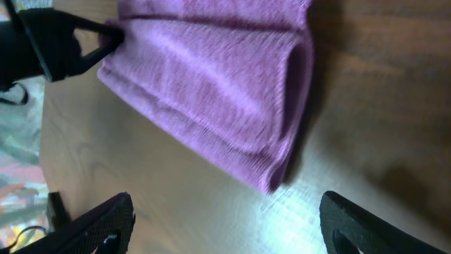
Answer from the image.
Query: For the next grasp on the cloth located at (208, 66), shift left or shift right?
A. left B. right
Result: A. left
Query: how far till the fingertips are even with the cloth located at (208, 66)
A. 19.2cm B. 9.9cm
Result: B. 9.9cm
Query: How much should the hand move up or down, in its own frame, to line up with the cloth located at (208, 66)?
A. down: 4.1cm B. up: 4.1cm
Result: B. up: 4.1cm
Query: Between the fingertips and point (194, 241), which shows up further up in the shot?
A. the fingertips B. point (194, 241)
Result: A. the fingertips
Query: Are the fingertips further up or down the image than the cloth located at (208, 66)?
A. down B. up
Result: A. down
